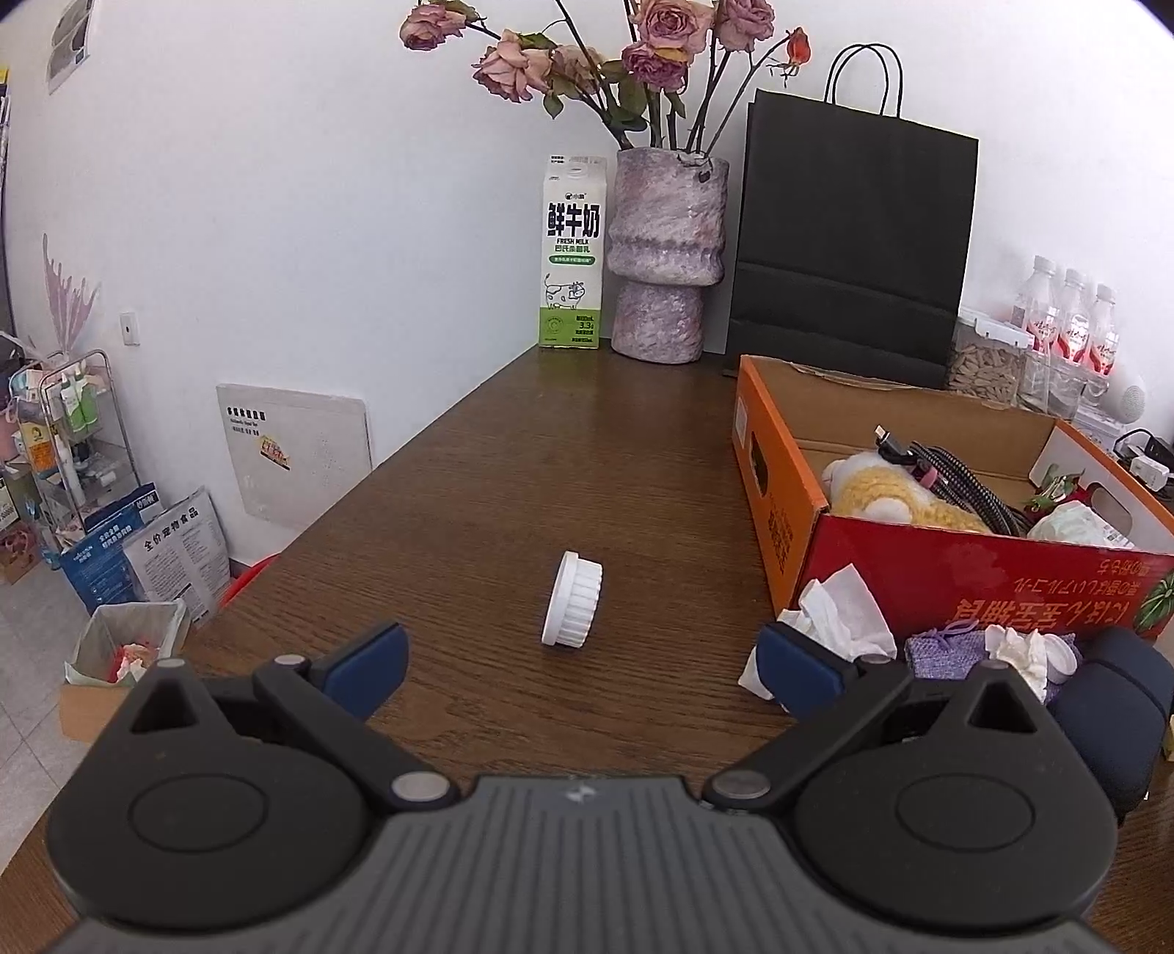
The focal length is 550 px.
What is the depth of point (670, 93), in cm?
42.3
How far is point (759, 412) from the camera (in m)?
0.318
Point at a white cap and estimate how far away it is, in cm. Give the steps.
Position in the image: (580, 577)
Endpoints: (562, 644), (585, 559)
Size in the image = sqrt((585 - 562)^2 + (644 - 559)^2) = 88 px
Actual size: about 3.6 cm
Depth = focal length * actual size / size in the image = 550 * 3.6 / 88 = 22.5 cm
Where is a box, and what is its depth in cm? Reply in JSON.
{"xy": [577, 180], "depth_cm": 54.4}
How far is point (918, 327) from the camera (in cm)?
49.2
